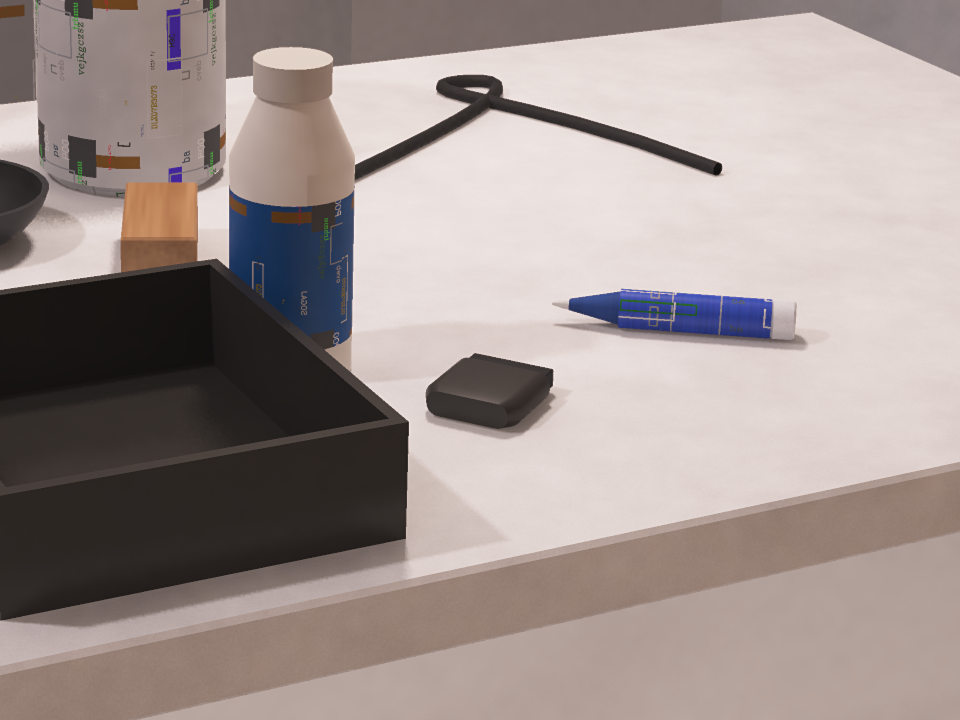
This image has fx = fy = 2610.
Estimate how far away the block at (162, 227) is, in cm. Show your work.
Real size ~ 3.1 cm
Opposite edges: (122, 227), (197, 227)
Size in the image = 197 - 122 = 75 px
Depth = focal length * real size / size in the image = 2610 * 3.1 / 75 = 107.9 cm
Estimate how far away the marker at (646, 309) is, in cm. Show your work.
Real size ~ 10.0 cm
Opposite edges: (552, 303), (795, 320)
Size in the image = sqrt((795 - 552)**2 + (320 - 303)**2) = 244 px
Depth = focal length * real size / size in the image = 2610 * 10.0 / 244 = 107.0 cm
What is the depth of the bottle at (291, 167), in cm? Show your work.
Real size ~ 10.4 cm
Opposite edges: (291, 47), (291, 321)
Size in the image = 321 - 47 = 274 px
Depth = focal length * real size / size in the image = 2610 * 10.4 / 274 = 99.1 cm
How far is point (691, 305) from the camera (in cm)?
106.7
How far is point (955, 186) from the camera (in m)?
1.263
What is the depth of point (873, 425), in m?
0.996
